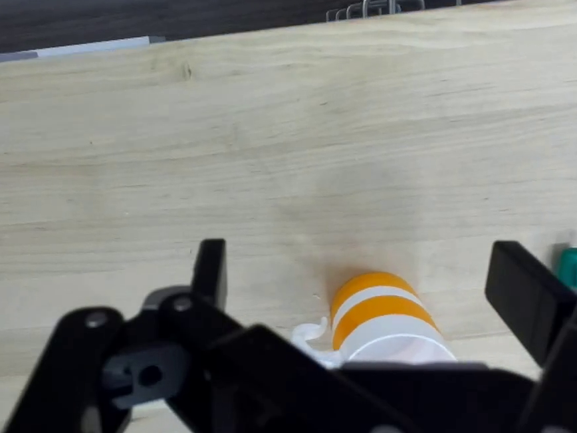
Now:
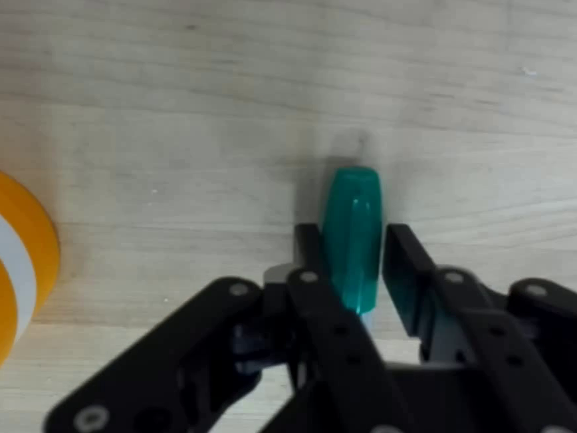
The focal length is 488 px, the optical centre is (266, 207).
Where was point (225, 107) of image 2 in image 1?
[502, 229]
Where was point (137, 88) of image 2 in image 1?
[460, 228]
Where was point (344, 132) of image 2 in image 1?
[562, 231]
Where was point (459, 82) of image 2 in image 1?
out of view
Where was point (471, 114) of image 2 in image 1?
out of view
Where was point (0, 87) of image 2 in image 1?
[397, 238]
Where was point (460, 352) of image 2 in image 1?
on the gripper
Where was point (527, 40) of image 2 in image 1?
out of view
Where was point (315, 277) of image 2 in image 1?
on the gripper
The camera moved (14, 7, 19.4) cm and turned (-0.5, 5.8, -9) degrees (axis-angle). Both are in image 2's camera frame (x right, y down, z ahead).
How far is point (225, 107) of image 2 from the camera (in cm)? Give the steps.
In image 1: (502, 229)
Lens distortion: small
With the camera's turn undone = (502, 229) rotated by (0.5, -5.8, 9) degrees = (438, 255)
Shift in x = 438 − 225 = 213 px
Pixels from centre = 438 − 266 = 172 px
Depth = (focal length × move right − pixels from centre × move ahead) / shift = (488 × 14 − 172 × 19.4) / 213 = (6832 − 3336.8) / 213 = 3495.2 / 213 = 16.4 cm
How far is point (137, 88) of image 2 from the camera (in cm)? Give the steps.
In image 1: (460, 228)
Lens distortion: small
With the camera's turn undone = (460, 228) rotated by (0.5, -5.8, 9) degrees = (400, 248)
Shift in x = 400 − 137 = 263 px
Pixels from centre = 400 − 266 = 134 px
Depth = (focal length × move right − pixels from centre × move ahead) / shift = (488 × 14 − 134 × 19.4) / 263 = (6832 − 2599.6) / 263 = 4232.4 / 263 = 16.1 cm
